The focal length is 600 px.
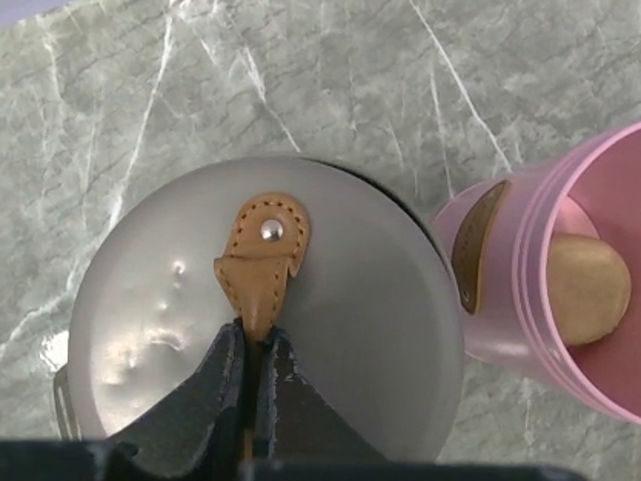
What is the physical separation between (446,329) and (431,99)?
221 millimetres

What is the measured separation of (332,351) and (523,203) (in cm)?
10.6

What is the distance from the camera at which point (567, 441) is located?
346 millimetres

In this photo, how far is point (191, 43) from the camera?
0.339 meters

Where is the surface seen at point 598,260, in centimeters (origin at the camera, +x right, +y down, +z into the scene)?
(13.7, 1.0, 30.3)

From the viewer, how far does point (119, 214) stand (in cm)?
33.0

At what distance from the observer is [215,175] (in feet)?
0.515

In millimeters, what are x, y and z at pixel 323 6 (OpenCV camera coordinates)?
(1, -132, 346)

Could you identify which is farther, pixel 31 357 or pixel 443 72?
pixel 443 72

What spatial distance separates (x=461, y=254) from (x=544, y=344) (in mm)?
72

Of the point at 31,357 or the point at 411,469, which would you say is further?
the point at 31,357

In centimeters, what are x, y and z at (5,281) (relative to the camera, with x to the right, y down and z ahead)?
(-17.5, 2.3, 32.3)

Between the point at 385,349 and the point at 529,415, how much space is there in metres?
0.230

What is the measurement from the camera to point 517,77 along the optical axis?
13.93 inches

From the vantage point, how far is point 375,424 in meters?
0.150

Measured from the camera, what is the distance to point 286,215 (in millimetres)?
151

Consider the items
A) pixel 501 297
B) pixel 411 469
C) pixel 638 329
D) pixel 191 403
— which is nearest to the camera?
pixel 411 469

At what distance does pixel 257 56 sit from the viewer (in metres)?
0.341

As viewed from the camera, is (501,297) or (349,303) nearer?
(349,303)

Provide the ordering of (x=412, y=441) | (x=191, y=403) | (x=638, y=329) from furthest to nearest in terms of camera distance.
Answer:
(x=638, y=329), (x=412, y=441), (x=191, y=403)

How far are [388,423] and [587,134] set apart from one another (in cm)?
26.8

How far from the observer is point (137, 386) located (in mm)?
145

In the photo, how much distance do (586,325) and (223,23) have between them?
0.252 m
